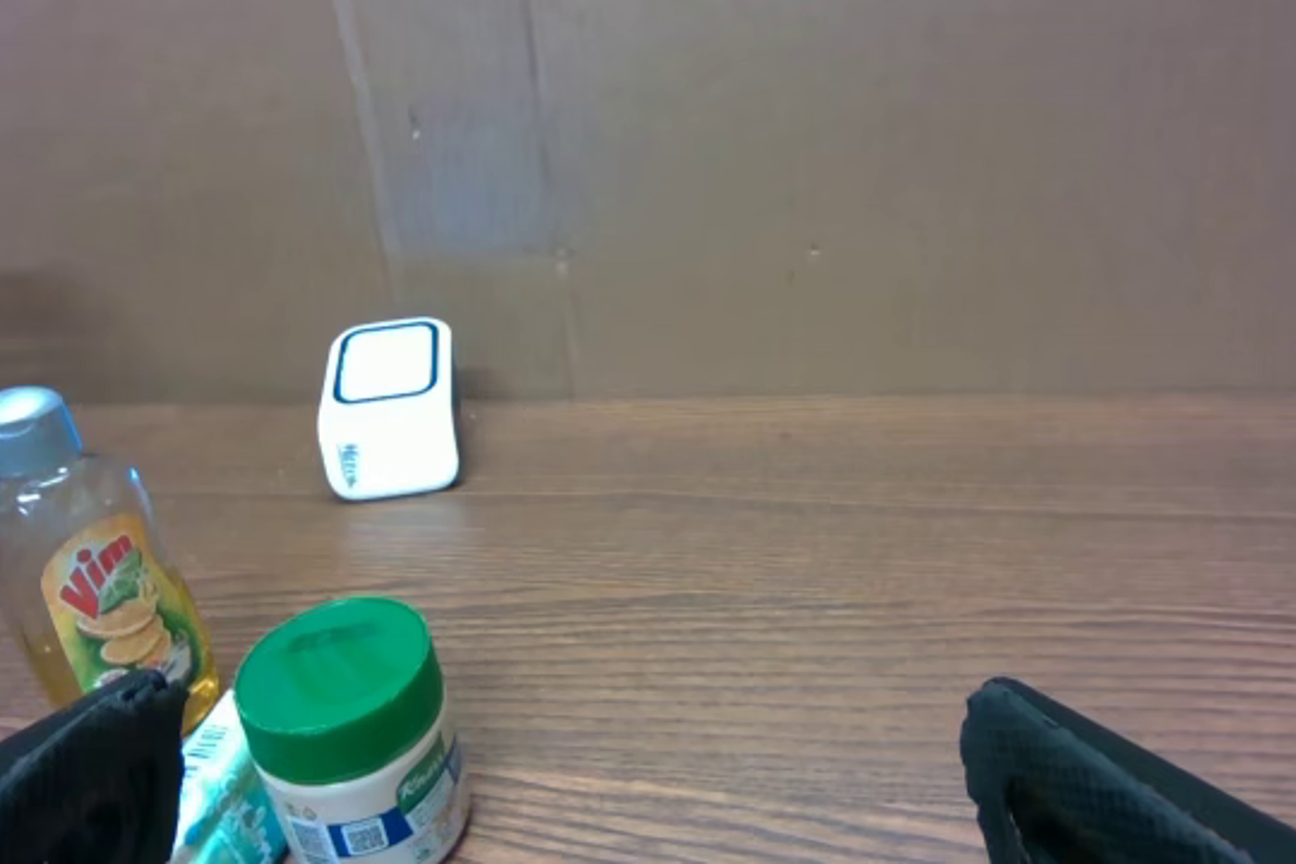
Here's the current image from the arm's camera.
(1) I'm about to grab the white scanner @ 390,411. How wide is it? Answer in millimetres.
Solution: around 94 mm
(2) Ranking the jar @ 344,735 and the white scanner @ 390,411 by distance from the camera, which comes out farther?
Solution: the white scanner
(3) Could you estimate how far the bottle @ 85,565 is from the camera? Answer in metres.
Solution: around 0.303 m
